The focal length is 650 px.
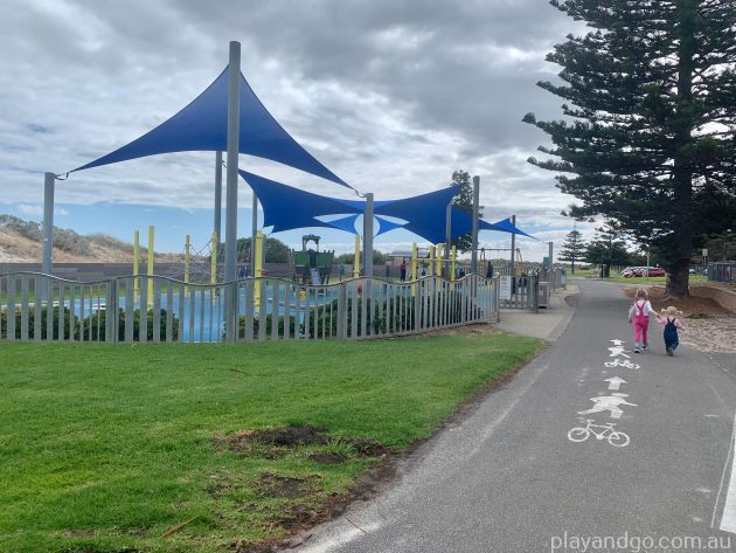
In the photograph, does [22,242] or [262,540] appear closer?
[262,540]

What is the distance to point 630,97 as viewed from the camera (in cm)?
2416

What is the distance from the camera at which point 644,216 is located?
2420 centimetres

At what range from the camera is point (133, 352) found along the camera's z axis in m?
9.48

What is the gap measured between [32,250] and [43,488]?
45118 millimetres

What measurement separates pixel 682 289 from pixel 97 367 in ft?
75.2

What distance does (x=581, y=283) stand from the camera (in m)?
49.7

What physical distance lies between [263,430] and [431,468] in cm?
152

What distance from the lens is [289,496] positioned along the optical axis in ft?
13.8

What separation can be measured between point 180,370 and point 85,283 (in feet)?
11.7

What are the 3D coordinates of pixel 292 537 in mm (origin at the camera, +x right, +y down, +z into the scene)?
(-426, 1471, 3645)

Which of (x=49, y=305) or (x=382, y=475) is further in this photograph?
(x=49, y=305)

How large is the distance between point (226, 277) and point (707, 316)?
15.6 metres

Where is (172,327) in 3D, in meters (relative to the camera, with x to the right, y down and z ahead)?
(-3.26, 0.86, 10.77)

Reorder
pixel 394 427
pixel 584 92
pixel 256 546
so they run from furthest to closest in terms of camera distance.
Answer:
pixel 584 92 → pixel 394 427 → pixel 256 546

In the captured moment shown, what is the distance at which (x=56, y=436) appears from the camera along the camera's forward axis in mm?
5082

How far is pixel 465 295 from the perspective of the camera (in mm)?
15711

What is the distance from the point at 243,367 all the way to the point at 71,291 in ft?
12.6

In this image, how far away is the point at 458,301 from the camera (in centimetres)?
1548

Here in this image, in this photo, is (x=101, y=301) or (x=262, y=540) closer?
(x=262, y=540)

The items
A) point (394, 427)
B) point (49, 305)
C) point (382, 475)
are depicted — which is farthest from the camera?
point (49, 305)

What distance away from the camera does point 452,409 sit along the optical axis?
6.77 m

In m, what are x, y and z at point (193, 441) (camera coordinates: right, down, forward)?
(-1.39, 1.31, 5.13)
